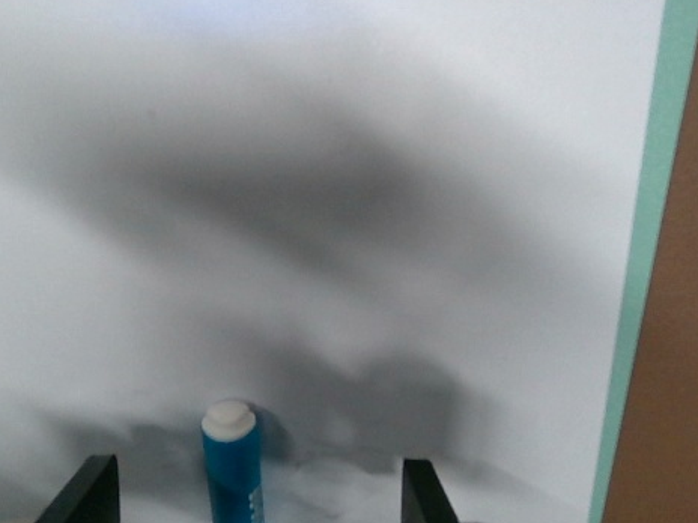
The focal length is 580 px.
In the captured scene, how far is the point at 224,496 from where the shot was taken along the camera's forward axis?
16.2 centimetres

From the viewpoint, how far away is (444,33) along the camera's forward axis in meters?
0.144

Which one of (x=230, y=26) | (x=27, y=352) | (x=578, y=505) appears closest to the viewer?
(x=230, y=26)

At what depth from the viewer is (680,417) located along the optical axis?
17.8 cm

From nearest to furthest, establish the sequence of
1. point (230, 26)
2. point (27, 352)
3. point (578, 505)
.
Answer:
1. point (230, 26)
2. point (27, 352)
3. point (578, 505)

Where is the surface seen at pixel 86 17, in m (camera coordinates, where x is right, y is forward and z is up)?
(-0.064, 0.138, 0.060)

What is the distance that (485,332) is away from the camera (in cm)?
16.6

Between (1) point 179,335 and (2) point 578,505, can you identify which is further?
(2) point 578,505

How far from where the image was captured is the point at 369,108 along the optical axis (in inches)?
5.82

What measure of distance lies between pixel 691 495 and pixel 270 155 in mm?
165

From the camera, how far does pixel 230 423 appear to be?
0.534 ft

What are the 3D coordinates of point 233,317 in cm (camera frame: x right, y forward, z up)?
(-3.2, 16.1, -1.6)

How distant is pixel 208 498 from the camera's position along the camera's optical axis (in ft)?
0.581

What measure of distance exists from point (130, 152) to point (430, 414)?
112mm

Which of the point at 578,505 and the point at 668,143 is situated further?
the point at 578,505

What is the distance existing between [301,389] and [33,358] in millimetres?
79

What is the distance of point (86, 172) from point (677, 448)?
0.188 m

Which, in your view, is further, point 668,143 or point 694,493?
point 694,493

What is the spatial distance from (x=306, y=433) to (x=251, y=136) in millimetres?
88

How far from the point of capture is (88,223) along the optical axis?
15.2cm

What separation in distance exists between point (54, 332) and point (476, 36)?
0.453 feet

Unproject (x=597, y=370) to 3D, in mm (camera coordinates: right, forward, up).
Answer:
(71, 171, -31)

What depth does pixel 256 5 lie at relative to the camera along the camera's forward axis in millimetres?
140
